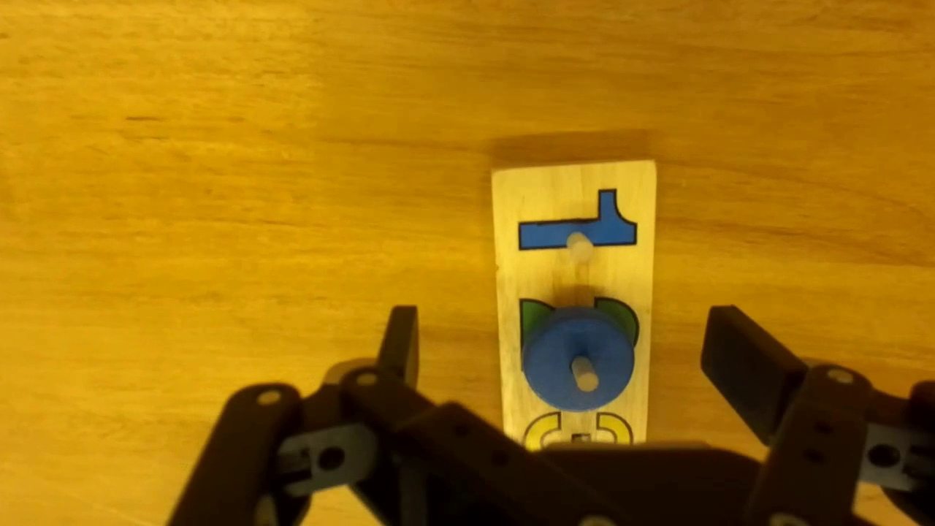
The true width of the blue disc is 0.038 m.
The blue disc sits 0.184 m from the camera.
